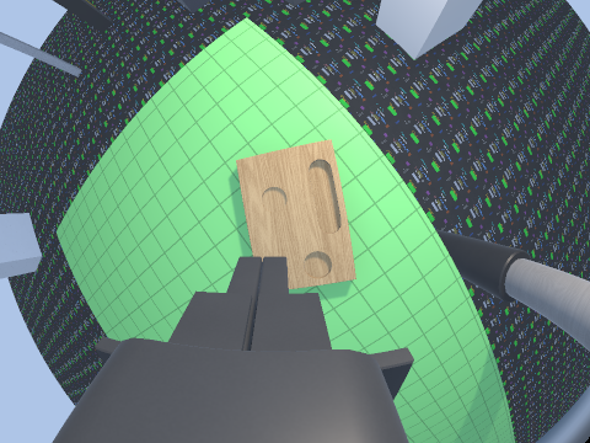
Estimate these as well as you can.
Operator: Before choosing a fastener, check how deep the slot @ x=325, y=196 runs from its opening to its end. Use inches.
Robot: approximately 0.3in
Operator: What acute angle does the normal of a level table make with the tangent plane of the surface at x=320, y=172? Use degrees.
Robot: approximately 90 deg
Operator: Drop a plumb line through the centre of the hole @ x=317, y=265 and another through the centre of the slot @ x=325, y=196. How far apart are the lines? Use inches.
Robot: approximately 3.5in
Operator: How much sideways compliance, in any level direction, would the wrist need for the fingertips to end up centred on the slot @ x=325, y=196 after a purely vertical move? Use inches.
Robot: approximately 2.1in
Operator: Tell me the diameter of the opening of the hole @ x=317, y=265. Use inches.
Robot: approximately 1.5in
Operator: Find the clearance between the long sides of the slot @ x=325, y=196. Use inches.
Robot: approximately 1.2in
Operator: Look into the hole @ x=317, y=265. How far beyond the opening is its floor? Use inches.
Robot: approximately 0.3in
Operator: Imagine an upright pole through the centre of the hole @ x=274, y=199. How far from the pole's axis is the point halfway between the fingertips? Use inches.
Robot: approximately 1.9in
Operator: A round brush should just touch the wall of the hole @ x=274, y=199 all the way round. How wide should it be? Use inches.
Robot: approximately 1.3in
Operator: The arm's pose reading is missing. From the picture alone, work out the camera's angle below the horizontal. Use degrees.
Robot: approximately 82 deg
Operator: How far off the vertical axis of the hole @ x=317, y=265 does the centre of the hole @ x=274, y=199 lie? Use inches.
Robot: approximately 4.0in
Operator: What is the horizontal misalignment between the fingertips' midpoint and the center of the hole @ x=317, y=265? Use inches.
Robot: approximately 2.1in
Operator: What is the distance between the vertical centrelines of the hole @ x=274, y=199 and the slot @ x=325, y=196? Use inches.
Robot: approximately 2.6in
